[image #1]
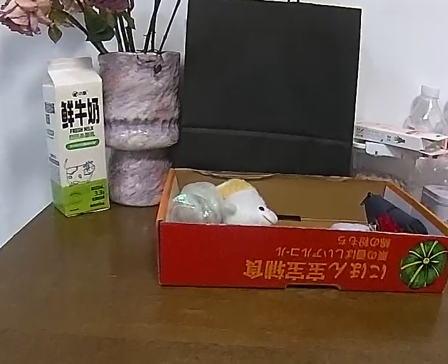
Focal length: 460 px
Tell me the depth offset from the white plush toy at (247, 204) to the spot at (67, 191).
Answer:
Close to 0.130 meters.
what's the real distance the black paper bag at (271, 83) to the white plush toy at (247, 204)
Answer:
0.226 meters
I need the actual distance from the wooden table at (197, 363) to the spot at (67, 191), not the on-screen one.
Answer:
roughly 0.399 meters
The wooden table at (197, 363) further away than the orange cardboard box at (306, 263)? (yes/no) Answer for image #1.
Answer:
No
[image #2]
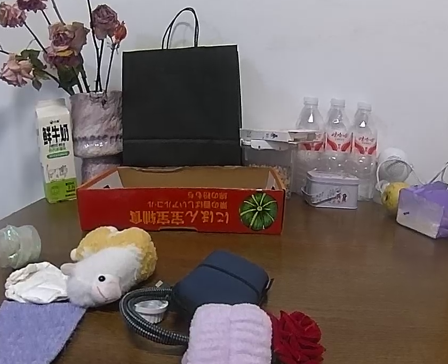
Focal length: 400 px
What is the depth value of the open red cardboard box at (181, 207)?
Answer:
I'd say 0.606 meters.
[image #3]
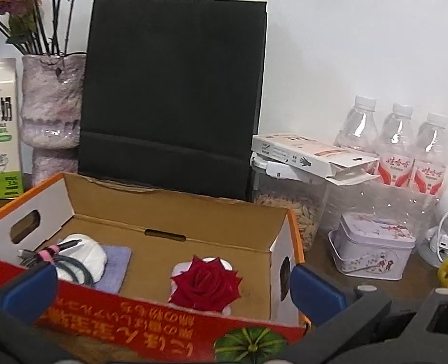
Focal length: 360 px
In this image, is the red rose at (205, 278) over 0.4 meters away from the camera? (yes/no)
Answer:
No
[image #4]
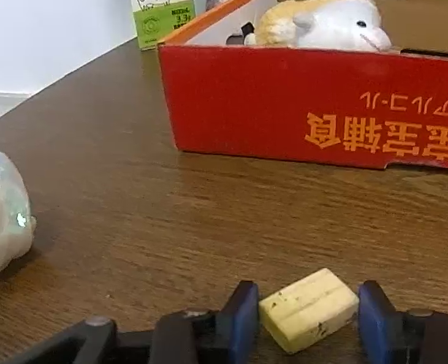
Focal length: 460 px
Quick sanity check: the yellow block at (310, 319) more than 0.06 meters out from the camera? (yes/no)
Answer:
Yes
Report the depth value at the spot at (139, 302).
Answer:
Its depth is about 0.191 meters.
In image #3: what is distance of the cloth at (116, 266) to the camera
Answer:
It's roughly 0.397 meters from the lens.
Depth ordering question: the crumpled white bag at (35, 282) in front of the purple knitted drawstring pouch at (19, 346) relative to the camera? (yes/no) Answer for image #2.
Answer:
No
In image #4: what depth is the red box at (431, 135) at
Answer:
Approximately 0.222 meters.
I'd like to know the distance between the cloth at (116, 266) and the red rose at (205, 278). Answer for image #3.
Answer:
Estimated: 0.147 meters.
